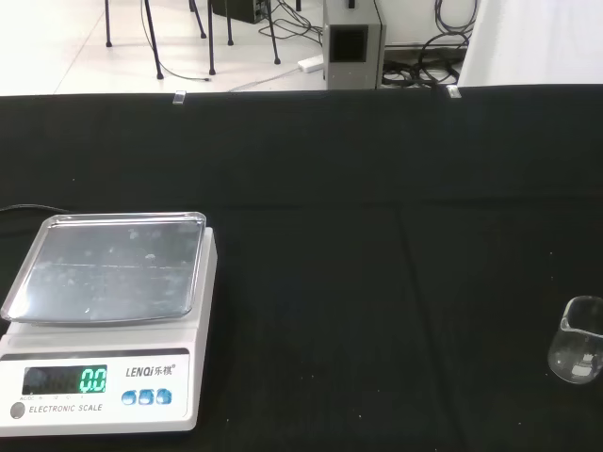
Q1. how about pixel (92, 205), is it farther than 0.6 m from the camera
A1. Yes

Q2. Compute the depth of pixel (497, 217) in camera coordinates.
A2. Pixel (497, 217) sits about 0.78 m away.

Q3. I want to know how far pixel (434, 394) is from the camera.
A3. Estimated at 0.57 m.

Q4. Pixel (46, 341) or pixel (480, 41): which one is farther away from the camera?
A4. The farther one is pixel (480, 41).

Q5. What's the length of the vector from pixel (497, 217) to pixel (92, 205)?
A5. approx 0.55 m

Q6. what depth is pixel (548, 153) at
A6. It's 0.91 m away.

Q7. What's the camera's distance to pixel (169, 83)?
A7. The camera is 2.47 m from pixel (169, 83).

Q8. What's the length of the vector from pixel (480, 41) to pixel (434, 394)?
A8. About 1.51 m apart.

